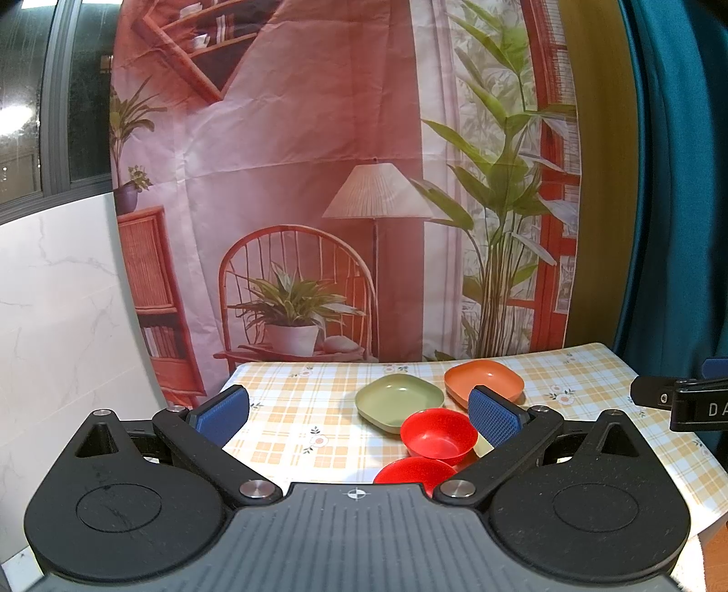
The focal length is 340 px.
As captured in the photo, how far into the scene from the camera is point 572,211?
66.6cm

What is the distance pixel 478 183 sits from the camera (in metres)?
0.677

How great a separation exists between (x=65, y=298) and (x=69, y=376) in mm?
245

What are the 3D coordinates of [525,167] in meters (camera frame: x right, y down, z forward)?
(0.373, -0.312, 0.647)

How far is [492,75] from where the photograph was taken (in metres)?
0.579

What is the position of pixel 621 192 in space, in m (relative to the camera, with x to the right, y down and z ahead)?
(0.717, -0.313, 0.679)

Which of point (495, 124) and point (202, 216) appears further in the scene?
point (202, 216)

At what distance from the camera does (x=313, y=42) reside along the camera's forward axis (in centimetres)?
58.7

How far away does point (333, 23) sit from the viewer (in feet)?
1.854

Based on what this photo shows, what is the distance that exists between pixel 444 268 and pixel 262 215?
0.436 metres

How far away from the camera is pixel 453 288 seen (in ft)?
2.537

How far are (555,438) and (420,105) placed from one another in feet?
2.376

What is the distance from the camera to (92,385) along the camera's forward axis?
0.846 metres

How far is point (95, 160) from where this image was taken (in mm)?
830

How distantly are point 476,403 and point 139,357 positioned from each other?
121.8 centimetres

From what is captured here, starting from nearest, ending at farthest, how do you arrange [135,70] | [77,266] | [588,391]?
1. [588,391]
2. [135,70]
3. [77,266]

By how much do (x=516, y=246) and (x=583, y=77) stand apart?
0.510 meters

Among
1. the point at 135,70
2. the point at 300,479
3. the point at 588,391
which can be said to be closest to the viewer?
the point at 300,479

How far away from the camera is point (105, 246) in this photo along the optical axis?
86.0cm

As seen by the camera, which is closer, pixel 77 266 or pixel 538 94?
pixel 538 94

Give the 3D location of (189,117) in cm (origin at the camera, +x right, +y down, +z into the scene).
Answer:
(-41.3, -46.9, 67.0)

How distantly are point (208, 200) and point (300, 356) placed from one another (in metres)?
0.463
